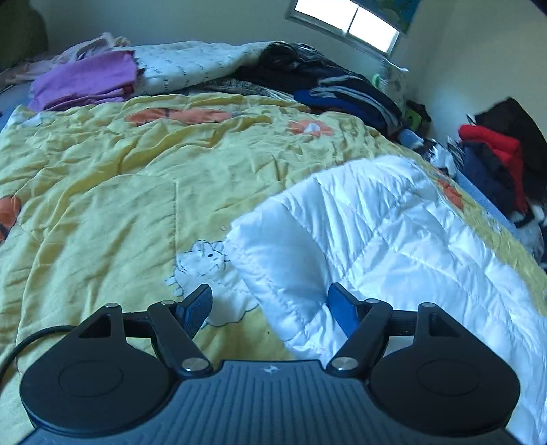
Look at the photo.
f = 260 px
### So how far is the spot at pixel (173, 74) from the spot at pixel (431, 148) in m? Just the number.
0.82

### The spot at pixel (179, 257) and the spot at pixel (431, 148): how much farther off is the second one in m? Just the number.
0.54

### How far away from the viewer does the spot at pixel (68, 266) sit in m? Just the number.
0.14

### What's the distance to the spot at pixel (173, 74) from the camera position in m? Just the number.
0.53

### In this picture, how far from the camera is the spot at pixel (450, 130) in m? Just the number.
1.90

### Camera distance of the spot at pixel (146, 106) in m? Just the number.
0.38

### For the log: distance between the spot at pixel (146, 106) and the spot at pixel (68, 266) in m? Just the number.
0.35

